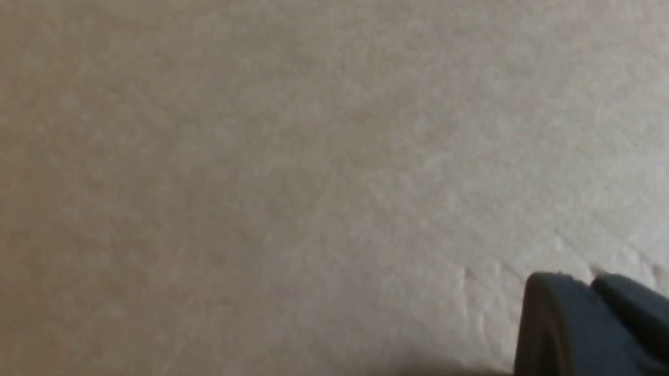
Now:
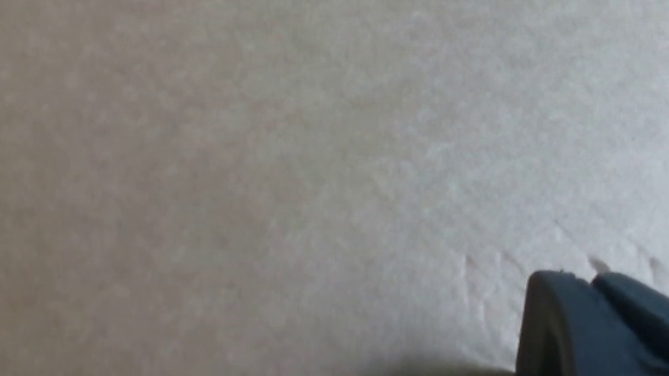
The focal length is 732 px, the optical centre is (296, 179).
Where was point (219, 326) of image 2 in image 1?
[215, 345]
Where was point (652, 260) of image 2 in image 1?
[655, 267]
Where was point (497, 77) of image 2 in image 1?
[495, 85]
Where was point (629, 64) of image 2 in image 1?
[630, 69]
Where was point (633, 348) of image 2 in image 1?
on the gripper
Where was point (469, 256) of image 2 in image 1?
[468, 268]
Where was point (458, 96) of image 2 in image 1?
[456, 105]
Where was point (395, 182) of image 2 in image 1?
[392, 194]
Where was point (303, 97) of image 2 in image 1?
[299, 111]
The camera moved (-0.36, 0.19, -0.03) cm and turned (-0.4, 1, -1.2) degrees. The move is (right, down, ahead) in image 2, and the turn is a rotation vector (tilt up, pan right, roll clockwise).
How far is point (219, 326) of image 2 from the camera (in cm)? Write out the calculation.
Match in image 1: (215, 345)
Lens distortion: small
With the camera's turn undone = (215, 345) rotated by (0.4, -1, 1.2) degrees = (199, 338)
Disparity in x = 199 - 219 = -20 px
Pixels from centre = 199 - 296 = -97 px
Depth = (focal length * move right - pixels from centre * move ahead) / disparity = (732 * (-0.36) - (-97) * (-0.03)) / (-20) = (-263.52 - 2.91) / (-20) = -266.43 / (-20) = 13.3 cm
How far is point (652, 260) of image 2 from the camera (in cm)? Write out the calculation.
Match in image 1: (655, 267)
Lens distortion: small
With the camera's turn undone = (655, 267) rotated by (0.4, -1, 1.2) degrees = (637, 268)
Disparity in x = 637 - 652 = -15 px
Pixels from centre = 637 - 296 = 341 px
Depth = (focal length * move right - pixels from centre * move ahead) / disparity = (732 * (-0.36) - 341 * (-0.03)) / (-15) = (-263.52 - (-10.23)) / (-15) = -253.29 / (-15) = 16.9 cm
